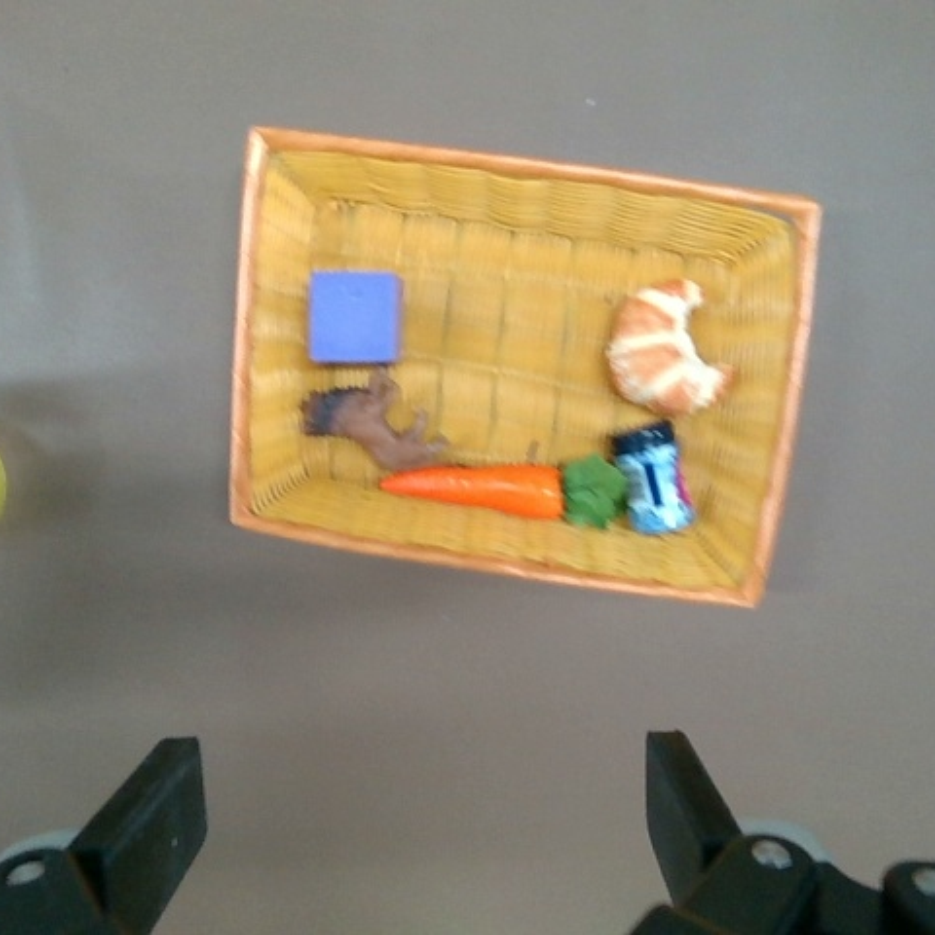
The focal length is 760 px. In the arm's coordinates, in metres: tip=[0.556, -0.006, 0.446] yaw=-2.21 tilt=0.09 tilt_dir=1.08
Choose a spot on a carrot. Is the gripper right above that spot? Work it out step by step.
Carrot: at (509, 487)
Where the gripper would land: (509, 478)
Offset right in the image ~ 0.000 m
Offset up in the image ~ -0.007 m
Image right, in the arm's axes = (cos(yaw), sin(yaw)) = (cos(-2.21), sin(-2.21)) = (-0.597, -0.803)
Image up, in the arm's axes = (-sin(yaw), cos(yaw)) = (0.803, -0.597)
Move = offset right * image right + offset up * image up = 0.000 * (-0.597, -0.803) + (-0.007) * (0.803, -0.597) = (-0.006, 0.004) m
Target = tip + move = (0.556, -0.006) + (-0.006, 0.004) = (0.550, -0.002) m
Length of the move = sqrt((-0.006)**2 + 0.004**2) = 0.007 m
Lined up (within 0.02 m)? 0.007 < 0.02, so yes
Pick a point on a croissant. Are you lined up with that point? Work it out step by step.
Croissant: at (661, 374)
Where the gripper would land: (509, 478)
Offset right in the image ~ 0.109 m
Offset up in the image ~ 0.078 m
Image right, in the arm's axes = (cos(yaw), sin(yaw)) = (cos(-2.21), sin(-2.21)) = (-0.597, -0.803)
Image up, in the arm's axes = (-sin(yaw), cos(yaw)) = (0.803, -0.597)
Move = offset right * image right + offset up * image up = 0.109 * (-0.597, -0.803) + 0.078 * (0.803, -0.597) = (-0.002, -0.134) m
Target = tip + move = (0.556, -0.006) + (-0.002, -0.134) = (0.554, -0.140) m
Length of the move = sqrt((-0.002)**2 + (-0.134)**2) = 0.134 m
Lined up (within 0.02 m)? 0.134 >= 0.02, so no
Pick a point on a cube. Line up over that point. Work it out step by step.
Cube: at (353, 306)
Where the gripper would land: (509, 478)
Offset right in the image ~ -0.107 m
Offset up in the image ~ 0.126 m
Image right, in the arm's axes = (cos(yaw), sin(yaw)) = (cos(-2.21), sin(-2.21)) = (-0.597, -0.803)
Image up, in the arm's axes = (-sin(yaw), cos(yaw)) = (0.803, -0.597)
Move = offset right * image right + offset up * image up = -0.107 * (-0.597, -0.803) + 0.126 * (0.803, -0.597) = (0.165, 0.011) m
Target = tip + move = (0.556, -0.006) + (0.165, 0.011) = (0.721, 0.005) m
Length of the move = sqrt(0.165**2 + 0.011**2) = 0.165 m
Lined up before moving (within 0.02 m)? 0.165 >= 0.02, so no
